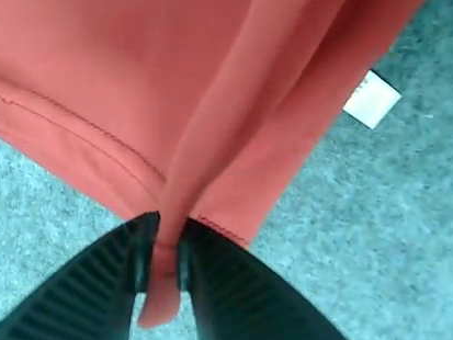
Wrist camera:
Quick check: width of the white label? Use a full sentence. -> A gripper closing on the white label needs an opening of about 0.5 inches.
